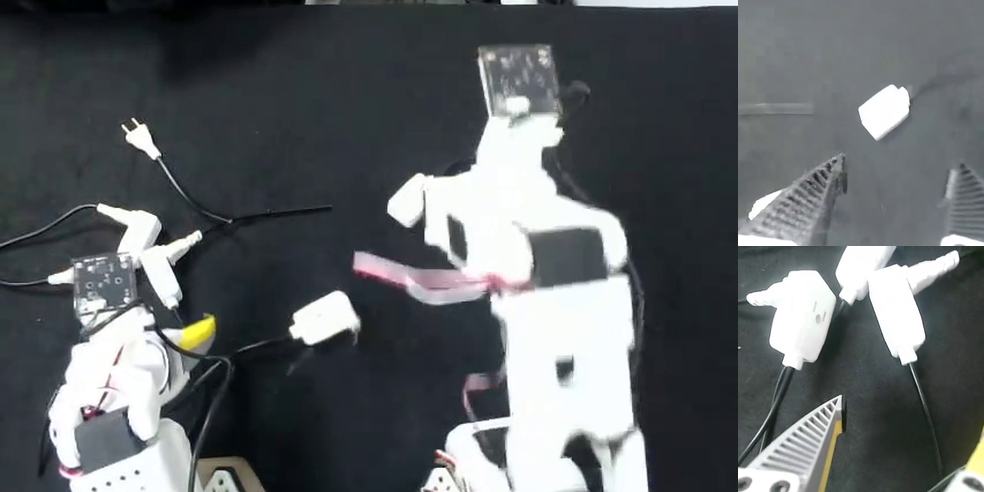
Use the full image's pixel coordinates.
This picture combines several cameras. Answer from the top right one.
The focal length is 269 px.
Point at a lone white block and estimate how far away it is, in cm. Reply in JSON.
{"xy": [885, 110], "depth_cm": 29.0}
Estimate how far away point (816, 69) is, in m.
0.314
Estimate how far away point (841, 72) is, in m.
0.311
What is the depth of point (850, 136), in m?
0.294
